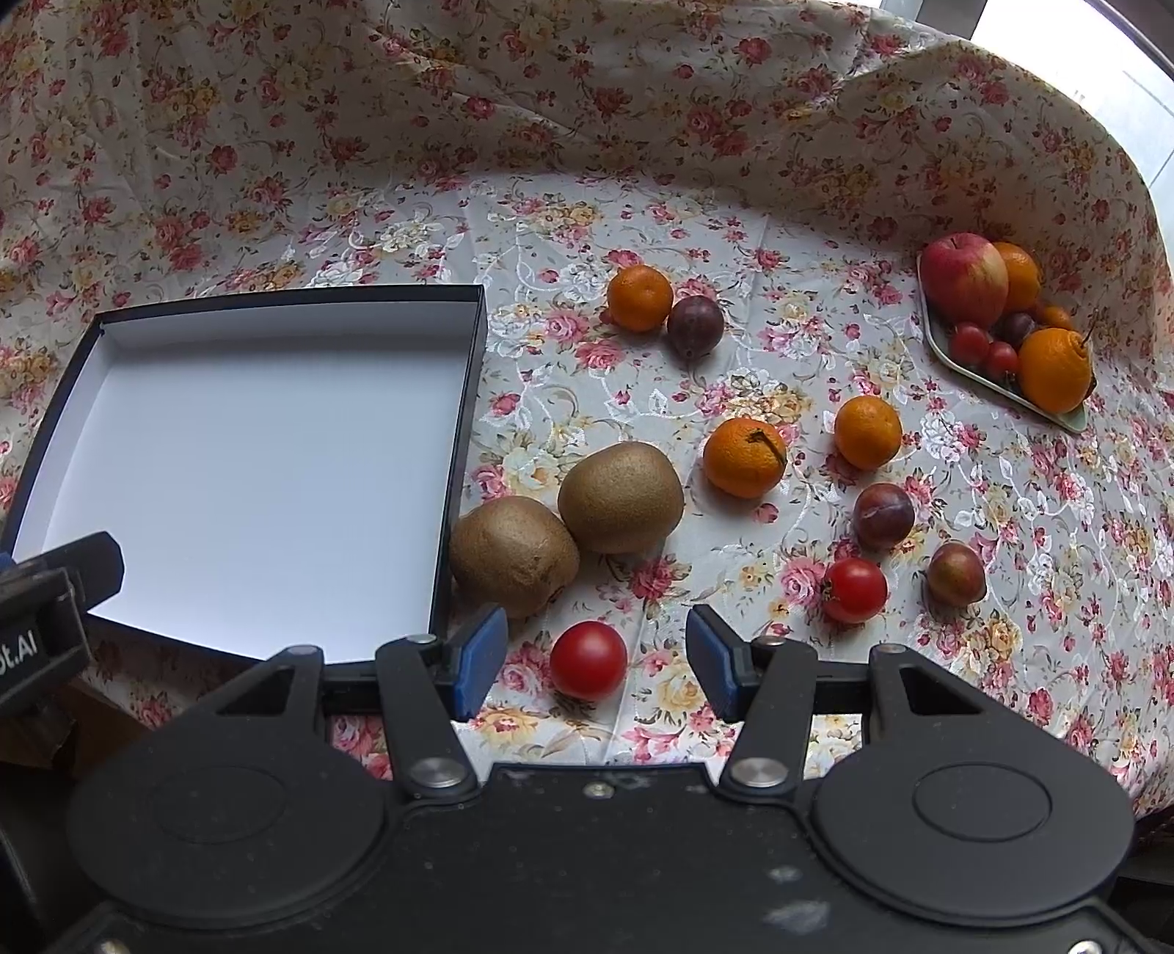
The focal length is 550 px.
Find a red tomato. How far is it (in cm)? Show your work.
Location: (588, 658)
Endpoints: (550, 655), (627, 666)
Size in the image = sqrt((627 - 550)^2 + (666 - 655)^2) = 78 px
Real size: about 3.3 cm
Distance = focal length * real size / size in the image = 550 * 3.3 / 78 = 23.3 cm
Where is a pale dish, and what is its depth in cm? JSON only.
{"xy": [1057, 420], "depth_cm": 32.1}
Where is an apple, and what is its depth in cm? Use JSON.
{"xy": [964, 277], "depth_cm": 31.1}
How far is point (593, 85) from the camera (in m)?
0.349
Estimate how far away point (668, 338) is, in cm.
32.6
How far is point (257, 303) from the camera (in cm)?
27.4
